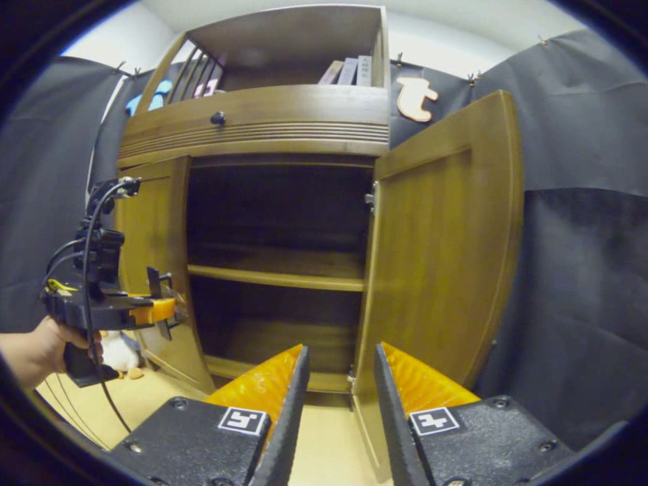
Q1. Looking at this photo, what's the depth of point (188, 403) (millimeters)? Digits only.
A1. 65

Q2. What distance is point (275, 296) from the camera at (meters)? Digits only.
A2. 0.74

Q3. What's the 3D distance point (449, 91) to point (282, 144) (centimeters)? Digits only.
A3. 109

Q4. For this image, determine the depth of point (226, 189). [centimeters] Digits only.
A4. 66

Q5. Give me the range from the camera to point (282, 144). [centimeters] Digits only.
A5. 36

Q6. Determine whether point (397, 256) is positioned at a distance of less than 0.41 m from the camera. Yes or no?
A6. Yes

